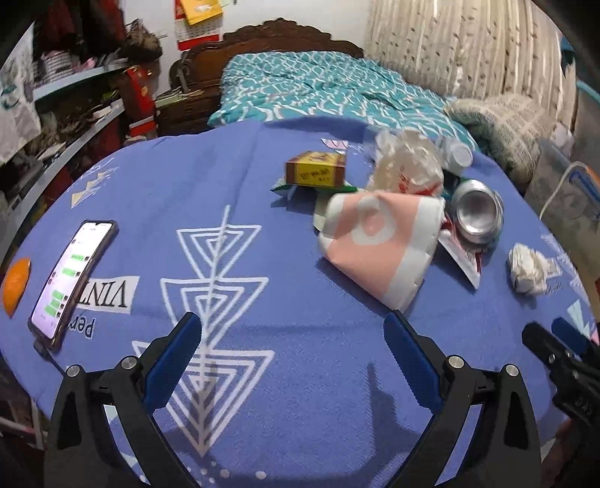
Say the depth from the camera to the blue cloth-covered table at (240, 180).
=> Approximately 0.276 m.
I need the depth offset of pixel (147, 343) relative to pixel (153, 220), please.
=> Approximately -0.090 m.
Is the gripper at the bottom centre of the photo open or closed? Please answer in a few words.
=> The gripper is open.
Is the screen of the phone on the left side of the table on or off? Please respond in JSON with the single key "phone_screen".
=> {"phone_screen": "on"}
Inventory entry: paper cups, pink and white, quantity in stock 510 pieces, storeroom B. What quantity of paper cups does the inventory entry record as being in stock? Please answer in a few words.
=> 510 pieces
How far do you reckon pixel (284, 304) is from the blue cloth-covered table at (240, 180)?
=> Approximately 0.181 m.
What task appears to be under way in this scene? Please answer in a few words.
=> Clearing rubbish from a table
